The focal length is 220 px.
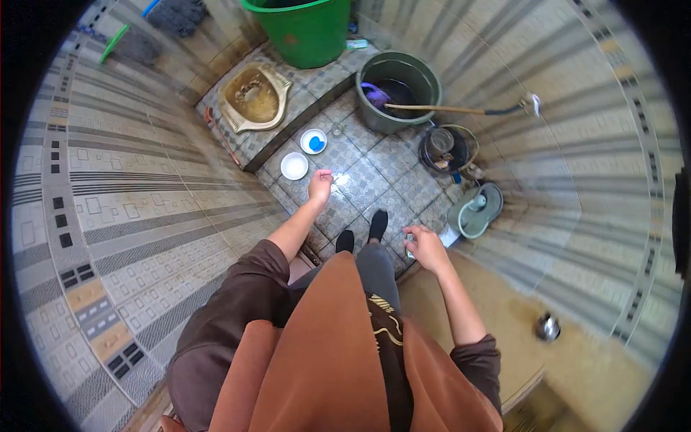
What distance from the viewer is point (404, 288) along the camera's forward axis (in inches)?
49.35

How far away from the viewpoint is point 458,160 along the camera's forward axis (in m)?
1.232

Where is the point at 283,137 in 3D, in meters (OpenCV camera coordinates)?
(-0.424, -0.531, 1.261)

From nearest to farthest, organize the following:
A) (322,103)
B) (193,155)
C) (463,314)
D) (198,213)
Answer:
1. (463,314)
2. (198,213)
3. (193,155)
4. (322,103)

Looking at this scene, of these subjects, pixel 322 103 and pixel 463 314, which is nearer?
pixel 463 314

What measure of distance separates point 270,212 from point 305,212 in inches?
26.16

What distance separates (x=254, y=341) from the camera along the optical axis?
0.162m

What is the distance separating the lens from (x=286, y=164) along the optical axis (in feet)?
4.052

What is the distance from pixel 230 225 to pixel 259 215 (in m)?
0.279

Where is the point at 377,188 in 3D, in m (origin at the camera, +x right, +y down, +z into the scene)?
(0.160, -0.208, 1.336)

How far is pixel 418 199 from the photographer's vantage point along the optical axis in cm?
136.3

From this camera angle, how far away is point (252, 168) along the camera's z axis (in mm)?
1167

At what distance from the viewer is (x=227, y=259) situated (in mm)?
507

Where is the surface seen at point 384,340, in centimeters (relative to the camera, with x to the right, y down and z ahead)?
(4.7, 16.8, 28.3)

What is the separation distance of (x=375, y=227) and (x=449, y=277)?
2.933ft

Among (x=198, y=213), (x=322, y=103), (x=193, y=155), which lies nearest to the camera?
(x=198, y=213)

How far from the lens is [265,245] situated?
389mm

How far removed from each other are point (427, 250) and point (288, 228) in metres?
0.293

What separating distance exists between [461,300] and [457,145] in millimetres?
1098

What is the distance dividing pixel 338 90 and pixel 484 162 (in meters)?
0.991

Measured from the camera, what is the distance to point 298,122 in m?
1.247

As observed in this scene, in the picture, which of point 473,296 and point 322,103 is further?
point 322,103

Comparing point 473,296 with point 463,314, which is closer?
point 463,314
